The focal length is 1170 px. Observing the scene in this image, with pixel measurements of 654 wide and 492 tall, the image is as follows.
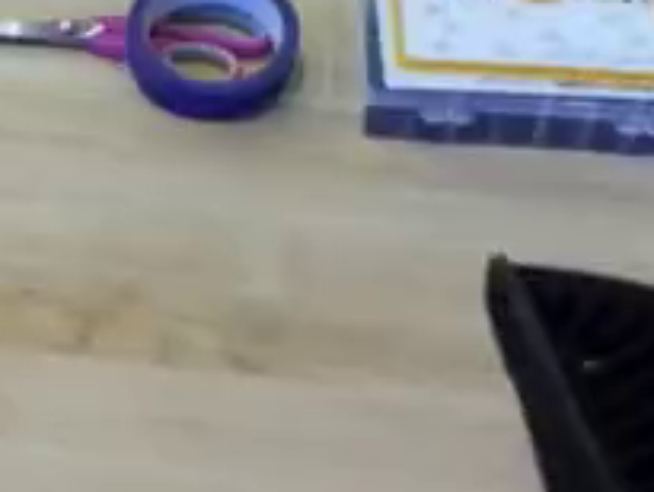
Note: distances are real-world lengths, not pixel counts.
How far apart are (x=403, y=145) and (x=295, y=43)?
82 millimetres

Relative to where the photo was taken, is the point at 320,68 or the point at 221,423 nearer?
the point at 221,423

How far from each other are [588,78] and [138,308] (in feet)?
0.879

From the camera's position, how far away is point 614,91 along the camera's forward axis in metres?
0.626

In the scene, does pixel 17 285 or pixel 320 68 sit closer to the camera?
pixel 17 285

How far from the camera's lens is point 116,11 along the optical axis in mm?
690

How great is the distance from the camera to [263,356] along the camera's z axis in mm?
538

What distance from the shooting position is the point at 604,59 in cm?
64.2

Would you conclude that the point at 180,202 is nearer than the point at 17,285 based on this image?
No

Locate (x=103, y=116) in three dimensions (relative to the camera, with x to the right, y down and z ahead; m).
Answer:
(-0.123, -0.071, 0.628)

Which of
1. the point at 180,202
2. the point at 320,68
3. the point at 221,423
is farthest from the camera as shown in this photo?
the point at 320,68

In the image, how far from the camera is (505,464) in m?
0.517

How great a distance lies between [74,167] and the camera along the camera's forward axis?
60.1cm

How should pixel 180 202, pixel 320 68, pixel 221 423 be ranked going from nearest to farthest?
pixel 221 423 < pixel 180 202 < pixel 320 68

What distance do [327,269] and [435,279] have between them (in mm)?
53

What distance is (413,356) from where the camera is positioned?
54.7 centimetres

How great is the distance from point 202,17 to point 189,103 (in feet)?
0.254

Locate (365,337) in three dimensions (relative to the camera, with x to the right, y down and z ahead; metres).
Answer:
(0.017, 0.042, 0.551)

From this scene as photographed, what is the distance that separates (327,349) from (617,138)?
208 millimetres

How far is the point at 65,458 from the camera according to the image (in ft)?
1.621

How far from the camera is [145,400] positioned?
20.32 inches

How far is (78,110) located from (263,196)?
118mm

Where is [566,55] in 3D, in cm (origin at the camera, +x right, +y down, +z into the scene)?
(12.7, -10.3, 63.9)
